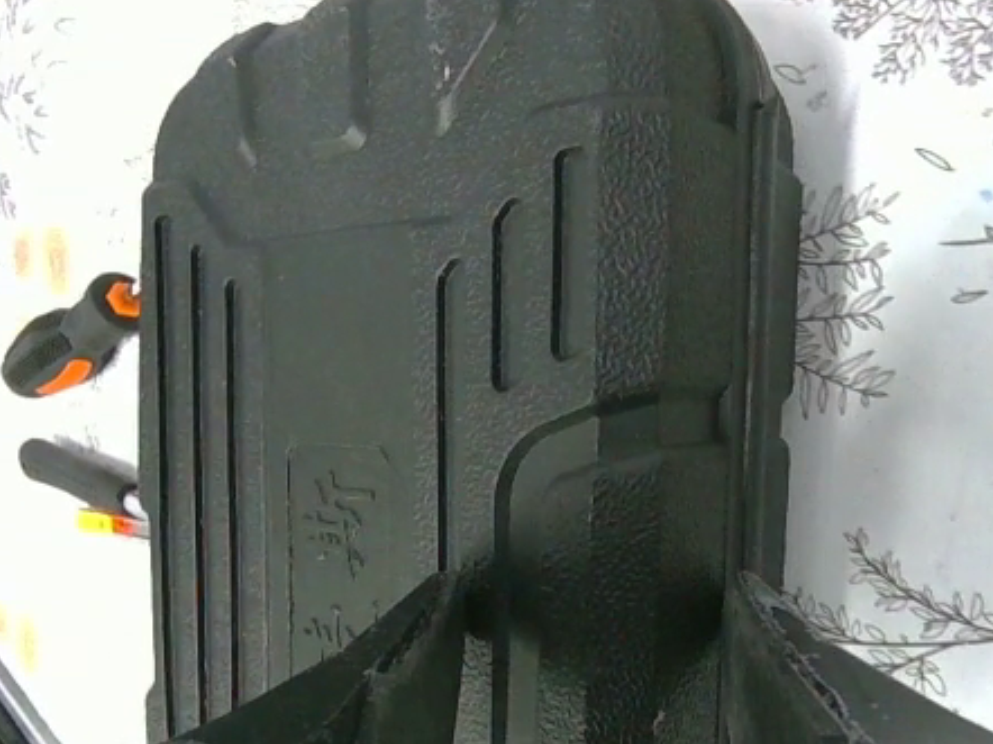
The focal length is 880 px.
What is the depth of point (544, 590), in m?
0.138
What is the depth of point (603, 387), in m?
0.131
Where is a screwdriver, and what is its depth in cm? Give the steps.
Location: (68, 345)
Edge pixels: (55, 310), (97, 374)
Size in pixels = sqrt((97 - 55)**2 + (374 - 310)**2) = 77 px
Physical size ~ 3.0 cm
Distance from the camera = focal length * physical size / size in pixels = 880 * 3.0 / 77 = 34.3 cm
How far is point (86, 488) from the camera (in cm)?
37.1
